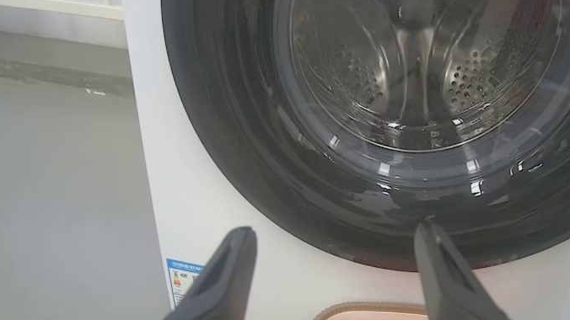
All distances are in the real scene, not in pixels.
- How far from point (443, 112) is point (314, 279)? Answer in a sentence.
- Going straight from point (314, 279) to point (443, 112) covers 26.8 centimetres.
- Judging from the image, how far is point (55, 109) from point (454, 162)? Answer in a sentence.
- The 3D distance between point (55, 109) and point (454, 162) comes to 114.4 centimetres.
- Need depth of point (284, 217) from the camera. Answer in a sentence.
- The estimated depth of point (284, 217) from the camera is 44.9 centimetres.
- How far does point (480, 40) lie from the point of view of this shot? Answer in a sentence.
- The range from the camera to point (480, 40) is 36.6 centimetres.
- Going by depth from the camera, is point (41, 125) the nearer one relative to point (454, 162)?
- no
- Which sits in front relative to the camera, point (314, 279) or point (443, 112)? Answer in a sentence.
- In this photo, of point (314, 279) and point (443, 112), the one closer to the camera is point (443, 112).
- What distance separates point (55, 109) from the camera? Answer in a sentence.
- The camera sees point (55, 109) at a depth of 121.8 centimetres.
- Work out how far point (480, 40) is from point (41, 125). Answer in a sentence.
- Point (480, 40) and point (41, 125) are 112.3 centimetres apart.
